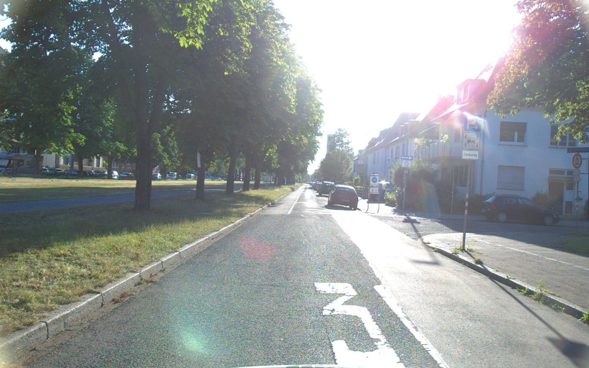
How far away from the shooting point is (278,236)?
14110 millimetres

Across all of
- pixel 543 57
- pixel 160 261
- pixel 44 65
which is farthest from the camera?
pixel 44 65

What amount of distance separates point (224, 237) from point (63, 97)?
578cm

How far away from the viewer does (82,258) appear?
7.70 meters

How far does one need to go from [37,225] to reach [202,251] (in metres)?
4.41

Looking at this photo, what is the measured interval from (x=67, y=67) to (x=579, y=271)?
44.6 feet

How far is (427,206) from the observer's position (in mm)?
31773

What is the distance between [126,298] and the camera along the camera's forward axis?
662cm

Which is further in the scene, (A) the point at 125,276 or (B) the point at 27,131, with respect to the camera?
(B) the point at 27,131

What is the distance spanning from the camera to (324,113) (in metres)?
42.7

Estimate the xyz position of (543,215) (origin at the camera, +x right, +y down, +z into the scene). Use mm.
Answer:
(13185, 1762, 26766)

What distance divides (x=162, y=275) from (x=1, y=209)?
8.91 meters

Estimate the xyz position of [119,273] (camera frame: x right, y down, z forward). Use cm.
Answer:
(-263, 128, 725)

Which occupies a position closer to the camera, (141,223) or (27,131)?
(141,223)

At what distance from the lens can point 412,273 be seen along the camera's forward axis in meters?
9.11

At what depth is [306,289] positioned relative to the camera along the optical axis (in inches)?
292

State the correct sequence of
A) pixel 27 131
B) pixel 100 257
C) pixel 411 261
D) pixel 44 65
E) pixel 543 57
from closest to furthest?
pixel 100 257, pixel 411 261, pixel 543 57, pixel 44 65, pixel 27 131

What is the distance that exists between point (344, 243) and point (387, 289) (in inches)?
210

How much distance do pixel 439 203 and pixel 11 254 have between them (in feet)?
90.9

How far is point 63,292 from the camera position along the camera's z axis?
5930 millimetres

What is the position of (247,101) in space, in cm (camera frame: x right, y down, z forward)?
(-288, -420, 2727)

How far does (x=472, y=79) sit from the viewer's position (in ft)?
117

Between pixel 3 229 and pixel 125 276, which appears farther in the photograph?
pixel 3 229
